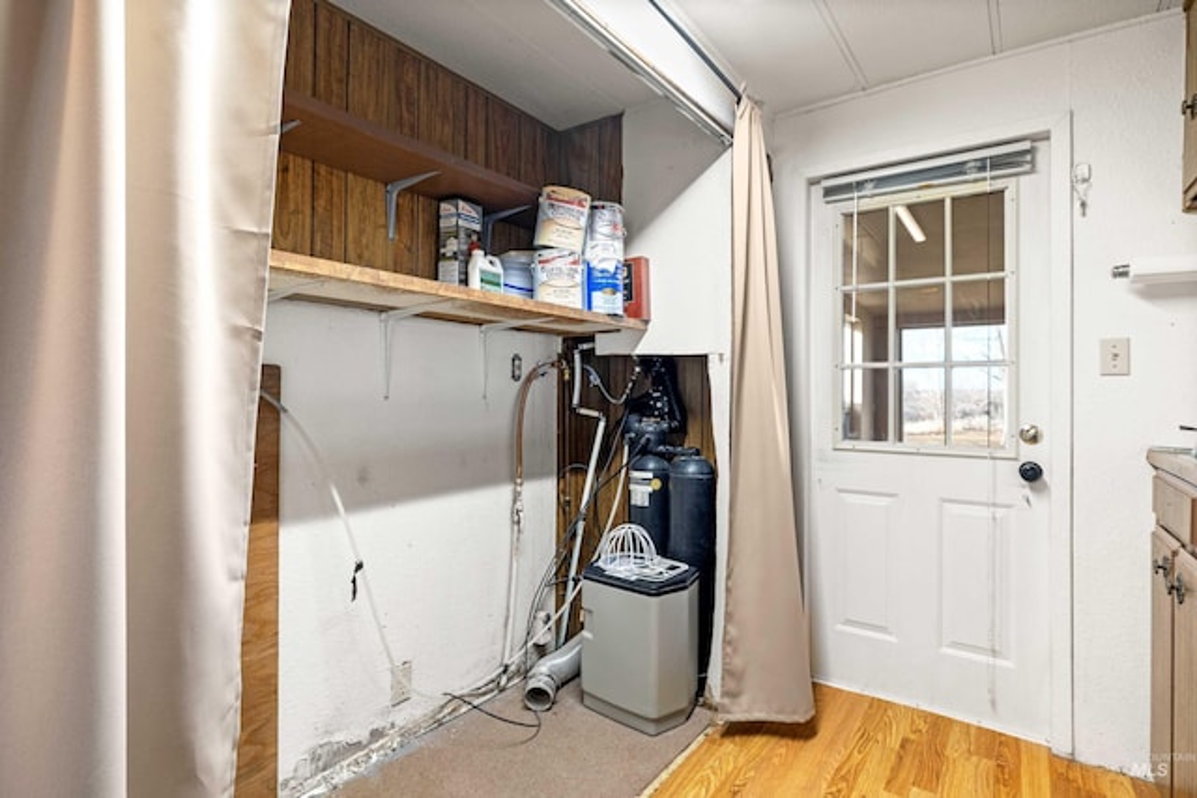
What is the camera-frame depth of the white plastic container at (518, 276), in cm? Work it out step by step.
Opposite edges: (517, 249), (518, 295)
Actual size across the line of sight ≈ 15.3 cm
Size in pixels = sqrt((518 - 517)^2 + (295 - 249)^2) = 46 px
Focal length ≈ 620 px
Depth = focal length * actual size / size in pixels = 620 * 15.3 / 46 = 206.2 cm
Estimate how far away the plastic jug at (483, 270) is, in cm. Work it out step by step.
Opposite edges: (482, 250), (482, 290)
Actual size across the line of sight ≈ 12.4 cm
Size in pixels = 290 - 250 = 40 px
Depth = focal length * actual size / size in pixels = 620 * 12.4 / 40 = 192.2 cm
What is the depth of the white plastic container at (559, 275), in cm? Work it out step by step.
Opposite edges: (559, 248), (559, 305)
Actual size across the line of sight ≈ 18.4 cm
Size in pixels = 305 - 248 = 57 px
Depth = focal length * actual size / size in pixels = 620 * 18.4 / 57 = 200.1 cm
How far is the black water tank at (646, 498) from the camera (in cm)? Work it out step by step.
Opposite edges: (658, 454), (658, 553)
Actual size across the line of sight ≈ 37.8 cm
Size in pixels = 553 - 454 = 99 px
Depth = focal length * actual size / size in pixels = 620 * 37.8 / 99 = 236.7 cm
